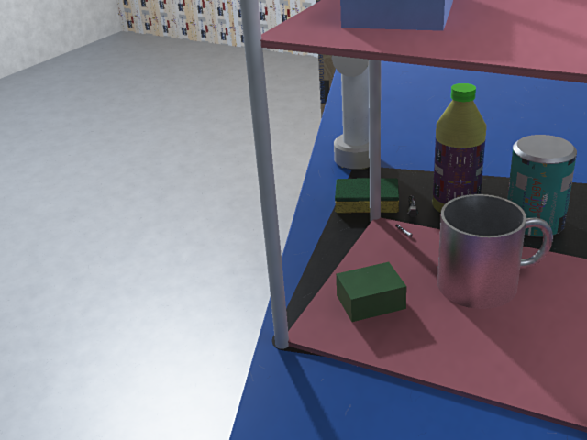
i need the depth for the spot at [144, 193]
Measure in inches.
roughly 111.4 inches
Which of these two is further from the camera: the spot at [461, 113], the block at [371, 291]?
the spot at [461, 113]
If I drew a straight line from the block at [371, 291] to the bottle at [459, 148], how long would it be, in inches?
roughly 9.7 inches
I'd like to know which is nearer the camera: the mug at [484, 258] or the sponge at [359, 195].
the mug
